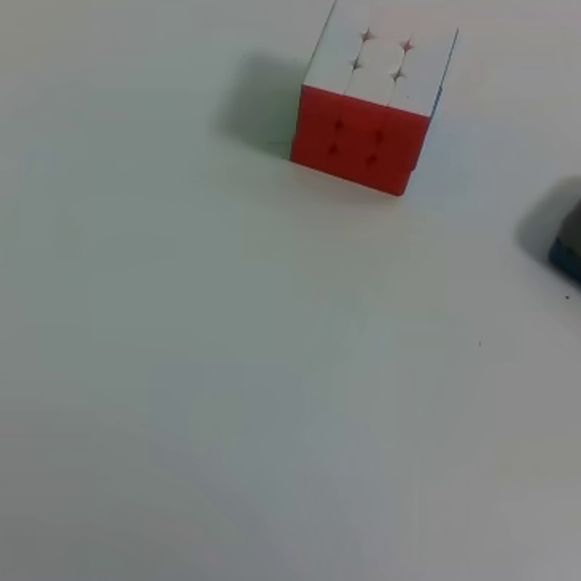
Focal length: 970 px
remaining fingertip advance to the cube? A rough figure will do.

12 inches.

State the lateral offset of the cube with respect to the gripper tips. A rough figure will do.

Right 3 inches.

